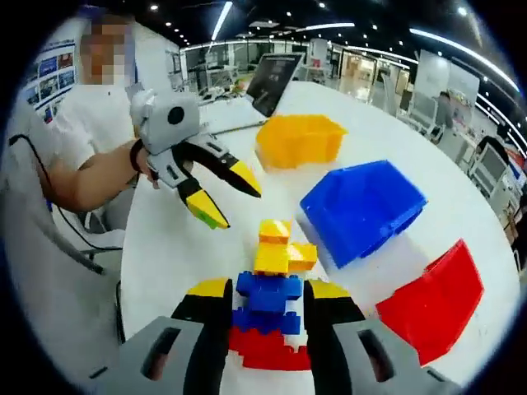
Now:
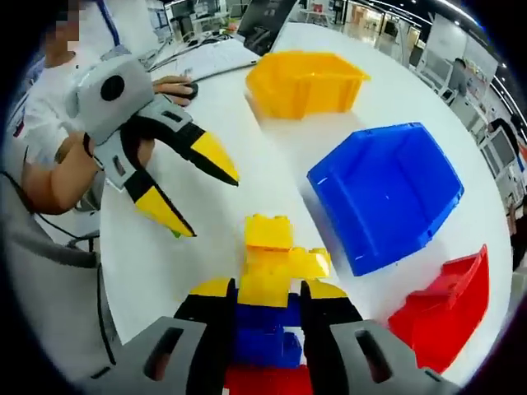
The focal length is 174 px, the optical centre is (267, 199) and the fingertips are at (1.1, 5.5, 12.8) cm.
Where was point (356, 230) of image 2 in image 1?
[337, 239]
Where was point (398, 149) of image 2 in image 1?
[367, 180]
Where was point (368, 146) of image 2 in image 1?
[341, 180]
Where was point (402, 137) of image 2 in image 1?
[369, 171]
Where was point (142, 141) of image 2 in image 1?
[186, 162]
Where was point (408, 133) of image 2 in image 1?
[374, 167]
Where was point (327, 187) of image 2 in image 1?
[314, 211]
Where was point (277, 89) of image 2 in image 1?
[278, 144]
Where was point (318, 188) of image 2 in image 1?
[308, 212]
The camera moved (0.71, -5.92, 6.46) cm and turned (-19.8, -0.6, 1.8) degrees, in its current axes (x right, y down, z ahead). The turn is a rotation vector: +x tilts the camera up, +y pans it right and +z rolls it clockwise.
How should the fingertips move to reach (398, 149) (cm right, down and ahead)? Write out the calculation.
Match in image 1: (367, 180)
Lens distortion: too large to triangulate
Estimated depth ~ 18.0 cm
Right of the camera ~ 17.7 cm
Down from the camera ~ -6.8 cm
From the fingertips = (right, down, depth) - fingertips = (17.7, -6.8, 18.0) - (1.1, 5.5, 12.8) = (16.6, -12.3, 5.2) cm
Is that point where the fingertips would close? no
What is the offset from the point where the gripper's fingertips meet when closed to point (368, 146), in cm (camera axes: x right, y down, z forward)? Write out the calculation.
Match in image 1: (341, 180)
Lens distortion: too large to triangulate
Estimated depth ~ 15.0 cm
Right of the camera ~ 10.2 cm
Down from the camera ~ -5.3 cm
From the fingertips = (right, down, depth) - fingertips = (10.2, -5.3, 15.0) - (1.1, 5.5, 12.8) = (9.1, -10.8, 2.2) cm
Is that point where the fingertips would close? no
